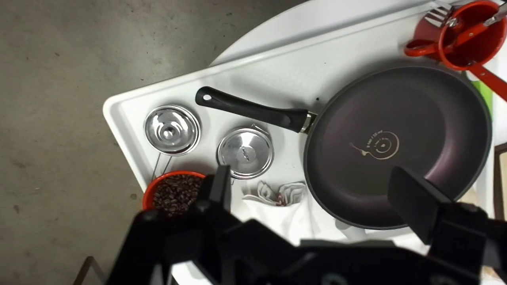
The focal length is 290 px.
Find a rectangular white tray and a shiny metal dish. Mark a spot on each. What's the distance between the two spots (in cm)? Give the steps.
Rectangular white tray: at (300, 72), depth ~ 49.7 cm
Shiny metal dish: at (171, 124), depth ~ 49.8 cm
Difference in the image plane ~ 23.7 cm
Depth difference = 49.8 - 49.7 = 0.1 cm
Distance = sqrt(difference in the image plane**2 + depth difference**2) = sqrt(23.7**2 + 0.1**2) = 23.7 cm
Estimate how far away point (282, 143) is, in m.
0.551
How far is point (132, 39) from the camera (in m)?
1.200
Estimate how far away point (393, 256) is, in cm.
9.2
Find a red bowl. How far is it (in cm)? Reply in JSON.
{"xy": [153, 184], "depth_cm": 52.5}
